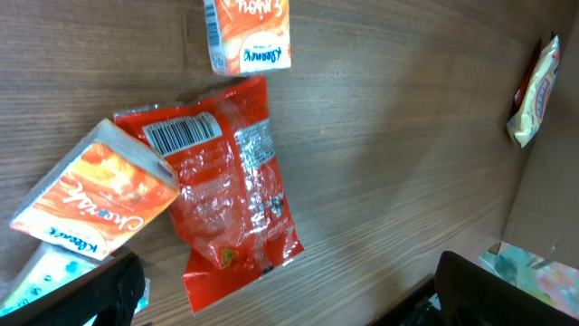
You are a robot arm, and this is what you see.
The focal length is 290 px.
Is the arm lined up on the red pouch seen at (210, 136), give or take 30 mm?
No.
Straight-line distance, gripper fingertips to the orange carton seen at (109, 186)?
112 mm.
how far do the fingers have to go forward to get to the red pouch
Approx. 107 mm.
